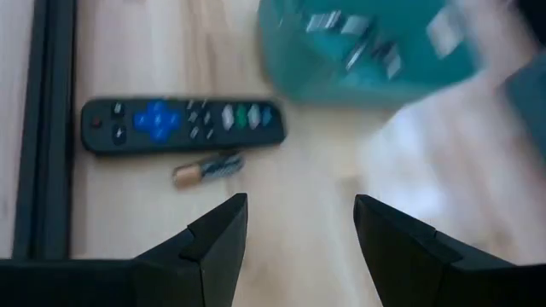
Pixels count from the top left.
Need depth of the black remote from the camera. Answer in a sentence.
The camera sees the black remote at a depth of 192 mm.
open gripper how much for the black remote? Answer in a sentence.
To grasp the black remote, the gripper must open about 39 mm.
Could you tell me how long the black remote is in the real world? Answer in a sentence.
At its longest, the black remote measures roughly 139 mm.
